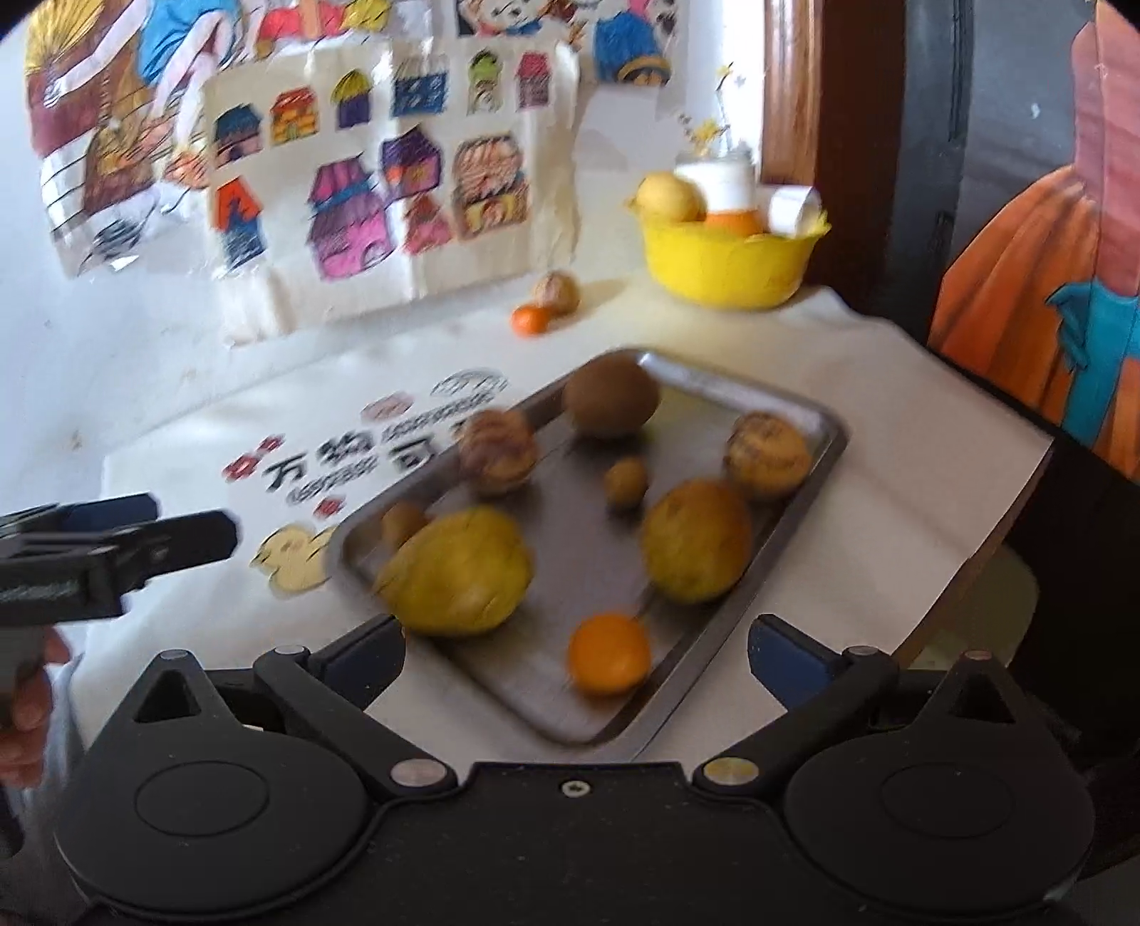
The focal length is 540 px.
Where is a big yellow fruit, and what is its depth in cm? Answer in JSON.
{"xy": [460, 570], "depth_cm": 22.0}
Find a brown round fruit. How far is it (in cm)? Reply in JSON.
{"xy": [611, 396], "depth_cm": 34.0}
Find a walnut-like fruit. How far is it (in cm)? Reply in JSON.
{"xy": [558, 293], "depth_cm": 50.1}
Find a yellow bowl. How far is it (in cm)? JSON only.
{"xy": [734, 264], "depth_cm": 45.2}
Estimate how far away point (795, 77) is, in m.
0.418
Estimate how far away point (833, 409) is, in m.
0.386
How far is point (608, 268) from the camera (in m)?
0.599
